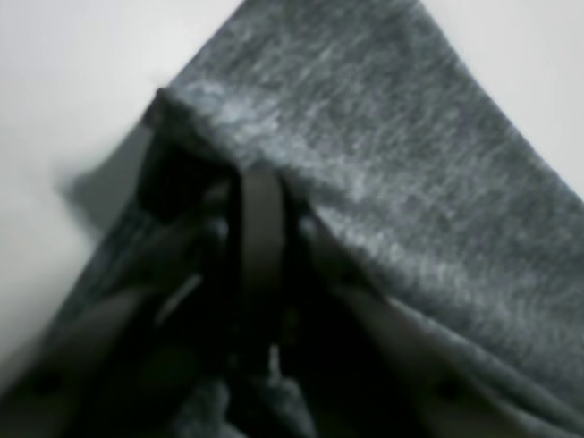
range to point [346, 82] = 15.8 centimetres
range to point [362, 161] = 15.4 centimetres
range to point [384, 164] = 15.8 centimetres
